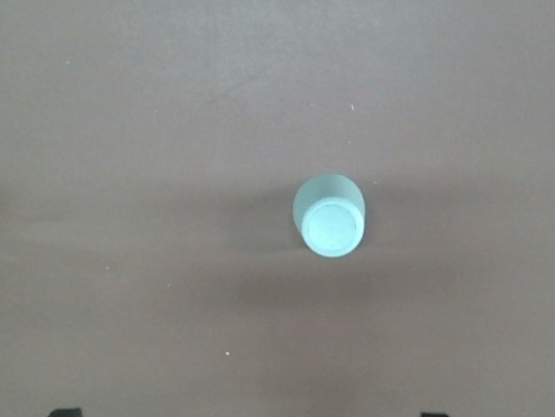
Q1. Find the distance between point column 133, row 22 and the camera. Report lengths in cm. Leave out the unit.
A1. 56.1

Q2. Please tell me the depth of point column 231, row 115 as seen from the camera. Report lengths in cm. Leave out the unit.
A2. 57.6

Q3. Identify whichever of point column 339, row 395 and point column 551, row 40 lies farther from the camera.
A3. point column 339, row 395

